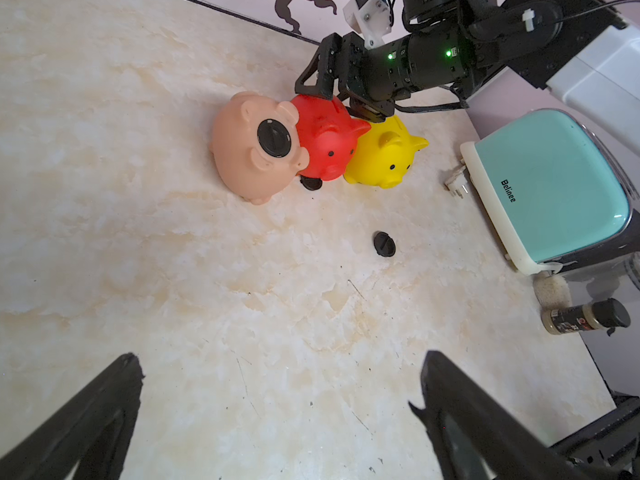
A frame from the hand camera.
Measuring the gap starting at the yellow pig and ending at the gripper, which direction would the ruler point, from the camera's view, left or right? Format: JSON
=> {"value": "left"}
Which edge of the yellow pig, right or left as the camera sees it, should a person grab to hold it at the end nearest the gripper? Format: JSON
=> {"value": "left"}
